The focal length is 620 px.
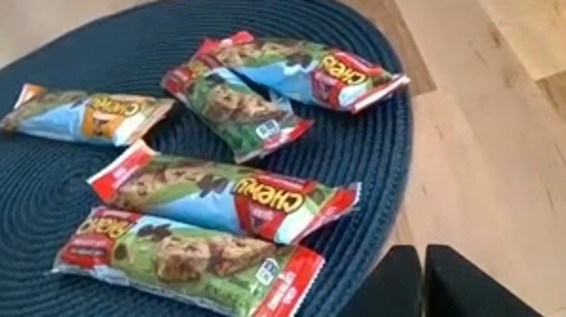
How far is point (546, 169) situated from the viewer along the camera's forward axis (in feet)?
0.835

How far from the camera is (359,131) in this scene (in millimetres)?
309

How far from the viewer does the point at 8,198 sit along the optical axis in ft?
1.224

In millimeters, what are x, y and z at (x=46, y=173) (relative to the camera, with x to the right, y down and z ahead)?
(-132, 9, 378)

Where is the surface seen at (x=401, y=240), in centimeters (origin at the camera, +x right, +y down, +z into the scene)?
(4.9, 3.3, 25.7)

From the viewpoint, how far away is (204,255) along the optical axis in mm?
262

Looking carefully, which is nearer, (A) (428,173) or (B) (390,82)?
(A) (428,173)

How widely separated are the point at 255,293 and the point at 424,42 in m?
0.176

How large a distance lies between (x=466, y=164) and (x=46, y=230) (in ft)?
0.698

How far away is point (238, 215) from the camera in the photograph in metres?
0.272

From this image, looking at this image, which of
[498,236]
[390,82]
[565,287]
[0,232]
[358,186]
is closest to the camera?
[565,287]

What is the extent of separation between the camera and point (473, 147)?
27.8 cm

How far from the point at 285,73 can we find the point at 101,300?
14.1 centimetres

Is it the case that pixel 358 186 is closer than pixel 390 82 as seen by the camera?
Yes

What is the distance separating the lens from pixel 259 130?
31.2cm

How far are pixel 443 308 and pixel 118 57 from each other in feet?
1.308

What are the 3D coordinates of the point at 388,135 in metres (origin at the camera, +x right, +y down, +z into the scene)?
(0.050, -0.011, 0.300)

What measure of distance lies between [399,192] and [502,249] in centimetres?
5.4

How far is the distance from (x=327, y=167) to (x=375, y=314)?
0.221 metres

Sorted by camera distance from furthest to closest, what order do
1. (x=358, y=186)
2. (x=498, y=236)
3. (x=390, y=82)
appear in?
(x=390, y=82), (x=358, y=186), (x=498, y=236)

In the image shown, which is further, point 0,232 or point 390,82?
point 0,232

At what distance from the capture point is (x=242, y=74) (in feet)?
1.151

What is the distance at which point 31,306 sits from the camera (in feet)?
0.993
